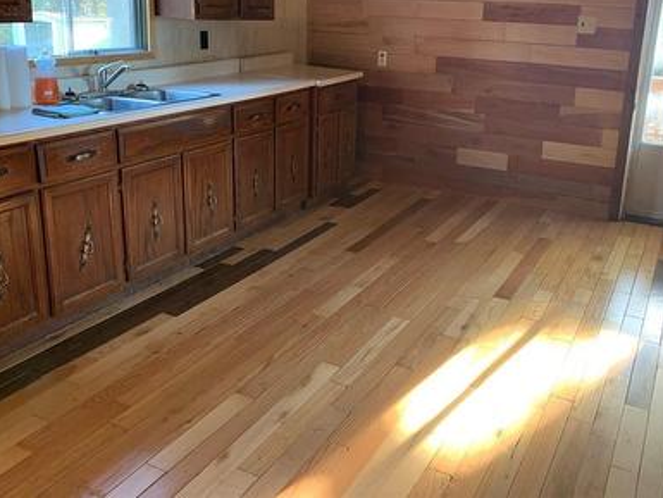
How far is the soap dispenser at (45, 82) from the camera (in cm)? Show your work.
Endpoints: (47, 53), (47, 105)
True size ≈ 24.5 cm
Size in the image = 105 - 53 = 52 px
Focal length ≈ 640 px
Depth = focal length × true size / size in the image = 640 × 24.5 / 52 = 301.5 cm
